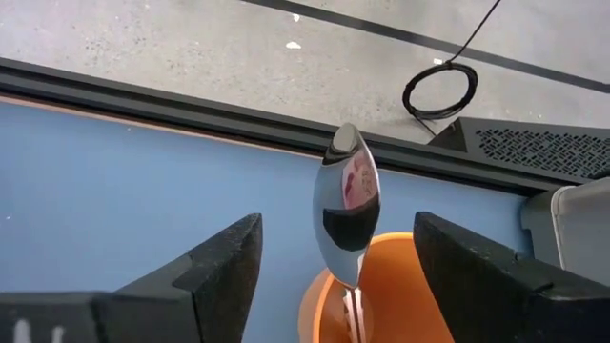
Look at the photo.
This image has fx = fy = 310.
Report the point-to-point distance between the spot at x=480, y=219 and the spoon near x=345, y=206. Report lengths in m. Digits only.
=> 0.210
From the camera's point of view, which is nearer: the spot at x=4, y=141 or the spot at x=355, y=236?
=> spot at x=355, y=236
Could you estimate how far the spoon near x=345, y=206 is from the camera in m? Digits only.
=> 0.081
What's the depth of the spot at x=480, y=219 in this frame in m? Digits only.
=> 0.245
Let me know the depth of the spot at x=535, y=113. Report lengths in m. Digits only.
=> 1.381
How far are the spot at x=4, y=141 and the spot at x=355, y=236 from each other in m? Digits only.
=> 0.242
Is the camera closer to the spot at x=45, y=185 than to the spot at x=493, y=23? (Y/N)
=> Y
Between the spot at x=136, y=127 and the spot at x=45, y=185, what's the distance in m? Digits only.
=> 0.066
